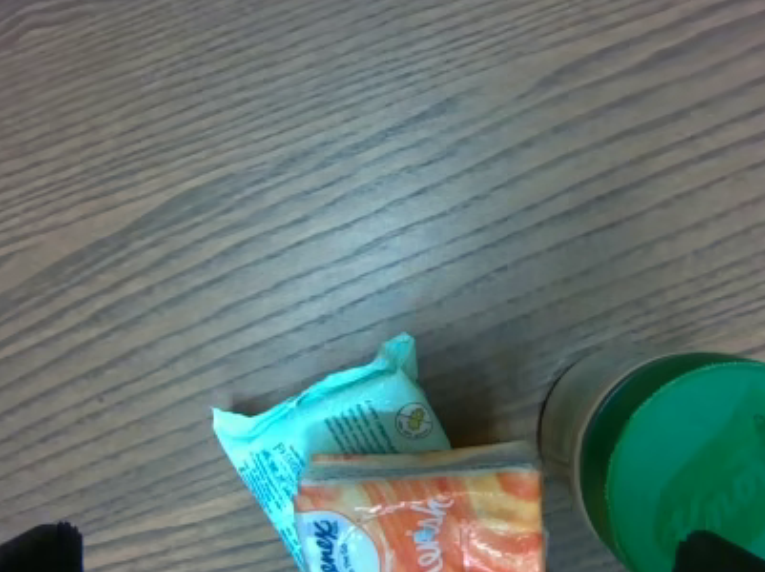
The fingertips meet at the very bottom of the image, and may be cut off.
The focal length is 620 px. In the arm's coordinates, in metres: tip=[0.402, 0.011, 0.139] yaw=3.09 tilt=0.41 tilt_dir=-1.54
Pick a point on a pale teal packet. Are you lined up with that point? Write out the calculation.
Pale teal packet: at (361, 412)
Where the gripper would land: (393, 428)
Error right in the picture ≈ -0.010 m
Error up in the picture ≈ 0.005 m
Picture right, in the arm's axes = (cos(yaw), sin(yaw)) = (cos(3.09), sin(3.09)) = (-0.999, 0.052)
Picture up, in the arm's axes = (-sin(yaw), cos(yaw)) = (-0.052, -0.999)
Move = error right * picture right + error up * picture up = -0.010 * (-0.999, 0.052) + 0.005 * (-0.052, -0.999) = (0.010, -0.006) m
Target = tip + move = (0.402, 0.011) + (0.010, -0.006) = (0.412, 0.005) m
Length of the move = sqrt(0.010^2 + (-0.006)^2) = 0.012 m
Lined up (within 0.02 m)? 0.012 < 0.02, so yes
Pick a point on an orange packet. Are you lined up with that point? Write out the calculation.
Orange packet: at (416, 523)
Where the gripper would land: (393, 428)
Error right in the picture ≈ 0.008 m
Error up in the picture ≈ -0.025 m
Picture right, in the arm's axes = (cos(yaw), sin(yaw)) = (cos(3.09), sin(3.09)) = (-0.999, 0.052)
Picture up, in the arm's axes = (-sin(yaw), cos(yaw)) = (-0.052, -0.999)
Move = error right * picture right + error up * picture up = 0.008 * (-0.999, 0.052) + (-0.025) * (-0.052, -0.999) = (-0.007, 0.025) m
Target = tip + move = (0.402, 0.011) + (-0.007, 0.025) = (0.395, 0.036) m
Length of the move = sqrt((-0.007)^2 + 0.025^2) = 0.026 m
Lined up (within 0.02 m)? 0.026 >= 0.02, so no
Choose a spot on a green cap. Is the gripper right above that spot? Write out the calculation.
Green cap: at (739, 460)
Where the gripper would land: (393, 428)
Error right in the picture ≈ 0.087 m
Error up in the picture ≈ 0.002 m
Picture right, in the arm's axes = (cos(yaw), sin(yaw)) = (cos(3.09), sin(3.09)) = (-0.999, 0.052)
Picture up, in the arm's axes = (-sin(yaw), cos(yaw)) = (-0.052, -0.999)
Move = error right * picture right + error up * picture up = 0.087 * (-0.999, 0.052) + 0.002 * (-0.052, -0.999) = (-0.087, 0.003) m
Target = tip + move = (0.402, 0.011) + (-0.087, 0.003) = (0.315, 0.014) m
Length of the move = sqrt((-0.087)^2 + 0.003^2) = 0.087 m
Lined up (within 0.02 m)? 0.087 >= 0.02, so no
